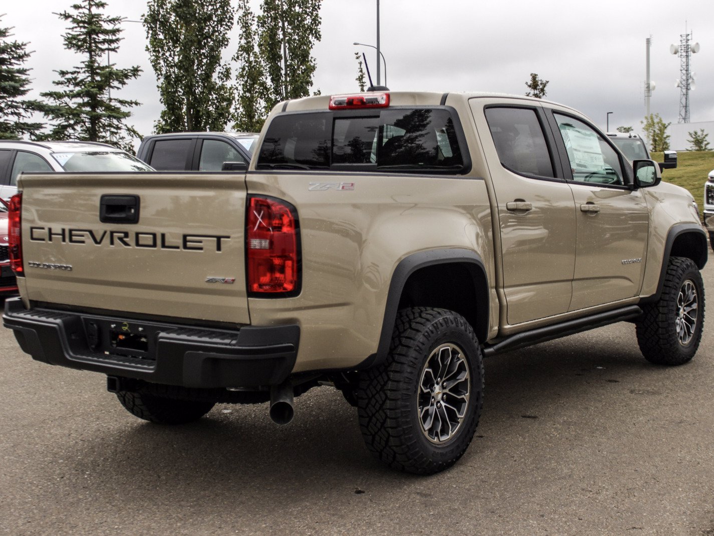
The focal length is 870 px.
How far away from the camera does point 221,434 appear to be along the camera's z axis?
510 centimetres

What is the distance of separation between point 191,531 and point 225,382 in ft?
2.11

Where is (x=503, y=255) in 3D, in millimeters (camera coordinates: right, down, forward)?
(808, -70, 4825)

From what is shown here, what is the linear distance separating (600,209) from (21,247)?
354 centimetres

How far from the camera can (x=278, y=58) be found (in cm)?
3087

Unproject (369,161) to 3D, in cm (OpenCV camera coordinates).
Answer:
(7, -62, 510)

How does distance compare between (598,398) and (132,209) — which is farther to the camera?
(598,398)

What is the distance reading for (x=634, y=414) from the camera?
212 inches

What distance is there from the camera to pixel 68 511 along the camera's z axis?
154 inches

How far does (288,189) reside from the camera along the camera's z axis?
3671 mm

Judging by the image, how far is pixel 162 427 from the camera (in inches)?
206

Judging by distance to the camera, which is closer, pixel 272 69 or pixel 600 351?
pixel 600 351

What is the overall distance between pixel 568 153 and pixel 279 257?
2738 mm

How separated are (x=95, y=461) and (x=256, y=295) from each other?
1618 millimetres

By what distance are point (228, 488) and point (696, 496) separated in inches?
86.4

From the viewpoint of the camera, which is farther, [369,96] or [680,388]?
[680,388]

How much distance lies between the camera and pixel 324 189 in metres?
3.81

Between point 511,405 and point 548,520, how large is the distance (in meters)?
1.95

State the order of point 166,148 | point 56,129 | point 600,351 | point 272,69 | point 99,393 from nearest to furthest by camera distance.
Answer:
point 99,393, point 600,351, point 166,148, point 272,69, point 56,129

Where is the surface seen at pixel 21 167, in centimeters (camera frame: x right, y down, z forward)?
(-493, -148, 1284)

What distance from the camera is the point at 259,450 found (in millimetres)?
4788

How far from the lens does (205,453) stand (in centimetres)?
473

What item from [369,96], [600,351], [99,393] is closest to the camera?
[369,96]
